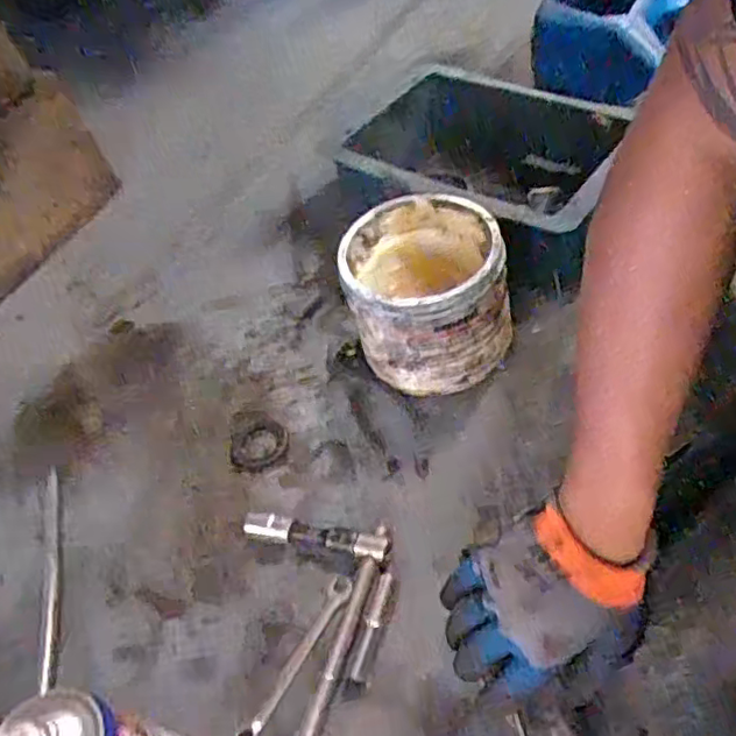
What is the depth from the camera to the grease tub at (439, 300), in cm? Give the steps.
Edge pixels: (424, 194), (424, 396)
Actual span parallel to the image plane ≈ 20.0 cm
Apparent span = 396 - 194 = 202 px
Focal length ≈ 690 px
Depth = focal length * actual span / apparent span = 690 * 20.0 / 202 = 68.3 cm
